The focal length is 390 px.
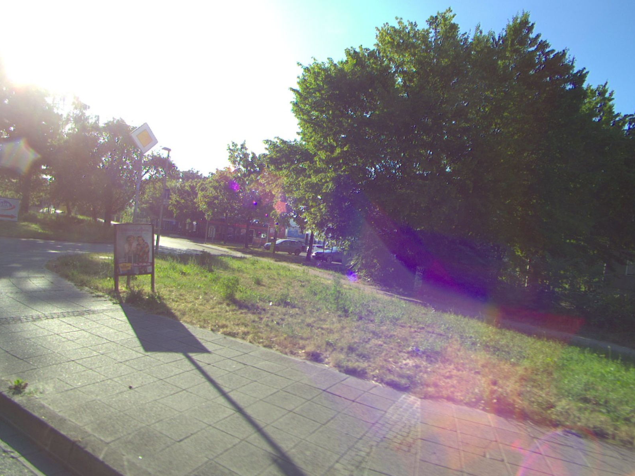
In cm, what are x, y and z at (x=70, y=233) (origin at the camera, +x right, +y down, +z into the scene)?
(-1640, -28, 2522)

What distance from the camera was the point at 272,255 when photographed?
104ft

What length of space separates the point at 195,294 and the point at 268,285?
3.39 m

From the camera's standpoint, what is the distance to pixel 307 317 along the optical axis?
6.86 m

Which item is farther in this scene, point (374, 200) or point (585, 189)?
point (585, 189)

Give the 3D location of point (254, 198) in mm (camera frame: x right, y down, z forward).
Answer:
(-5145, -3053, 31691)

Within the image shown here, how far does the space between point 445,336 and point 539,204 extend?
1477 centimetres

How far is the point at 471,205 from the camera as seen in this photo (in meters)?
14.0

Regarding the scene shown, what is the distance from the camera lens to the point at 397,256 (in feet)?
57.7

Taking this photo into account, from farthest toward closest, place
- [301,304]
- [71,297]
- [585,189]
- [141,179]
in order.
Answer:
[141,179] > [585,189] > [301,304] > [71,297]

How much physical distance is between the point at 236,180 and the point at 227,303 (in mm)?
31540

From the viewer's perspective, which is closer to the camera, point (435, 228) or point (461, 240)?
point (435, 228)

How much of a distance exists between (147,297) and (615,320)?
10955mm

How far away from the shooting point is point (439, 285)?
563 inches

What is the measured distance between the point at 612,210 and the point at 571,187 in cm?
650

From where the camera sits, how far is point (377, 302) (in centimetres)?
1036

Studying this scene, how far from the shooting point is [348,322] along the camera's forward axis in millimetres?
6796

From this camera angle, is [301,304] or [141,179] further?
[141,179]

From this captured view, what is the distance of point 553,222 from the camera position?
19418 millimetres

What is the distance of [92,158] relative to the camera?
31455 mm

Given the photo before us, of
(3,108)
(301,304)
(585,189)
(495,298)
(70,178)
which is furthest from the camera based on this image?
(70,178)

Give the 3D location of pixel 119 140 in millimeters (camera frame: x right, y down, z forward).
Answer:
(-16519, -7801, 32050)

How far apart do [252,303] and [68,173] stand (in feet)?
85.0
